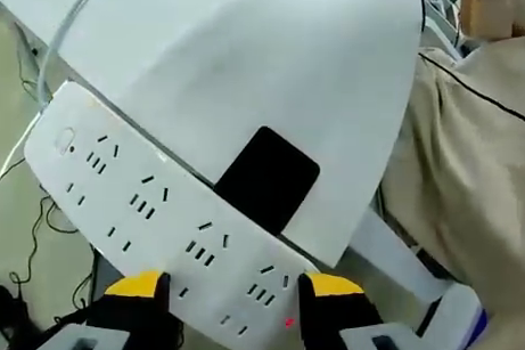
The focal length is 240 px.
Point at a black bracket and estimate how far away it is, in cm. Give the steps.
Pixel: (268, 175)
Opposite edges: (237, 156), (300, 203)
Apparent size = √((300 - 237)² + (203 - 156)²) = 79 px
Physical size ≈ 5.0 cm
Depth = focal length · physical size / apparent size = 240 · 5.0 / 79 = 15.2 cm
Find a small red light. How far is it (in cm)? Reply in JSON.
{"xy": [287, 322], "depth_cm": 11.5}
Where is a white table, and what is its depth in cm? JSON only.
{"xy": [282, 27], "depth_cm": 18.5}
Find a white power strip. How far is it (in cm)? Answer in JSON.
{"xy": [150, 204], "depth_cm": 12.8}
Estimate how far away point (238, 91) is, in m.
0.164
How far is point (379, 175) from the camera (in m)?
0.156
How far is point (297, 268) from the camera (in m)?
0.122
